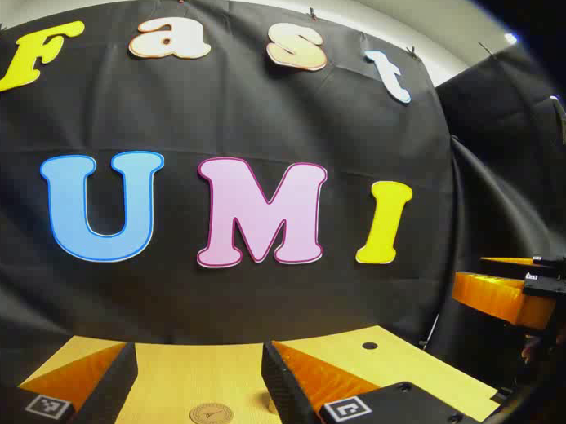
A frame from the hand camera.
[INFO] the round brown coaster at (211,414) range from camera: 15.1 inches
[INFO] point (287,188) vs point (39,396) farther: point (287,188)
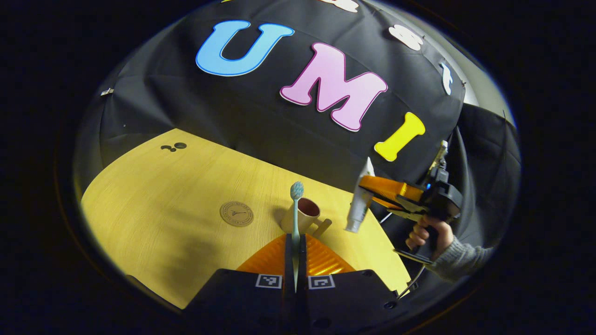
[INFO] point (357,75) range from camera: 16.7 inches
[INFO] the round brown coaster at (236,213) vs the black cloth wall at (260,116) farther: the black cloth wall
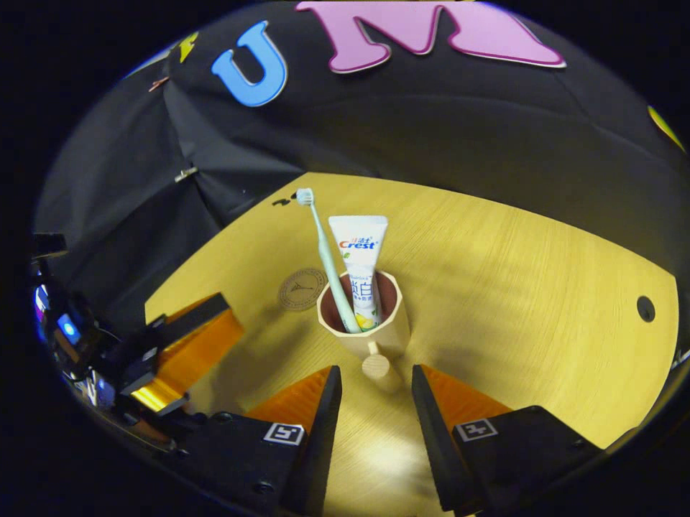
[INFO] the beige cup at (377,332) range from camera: 6.2 inches
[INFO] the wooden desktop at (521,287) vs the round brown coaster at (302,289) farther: the round brown coaster
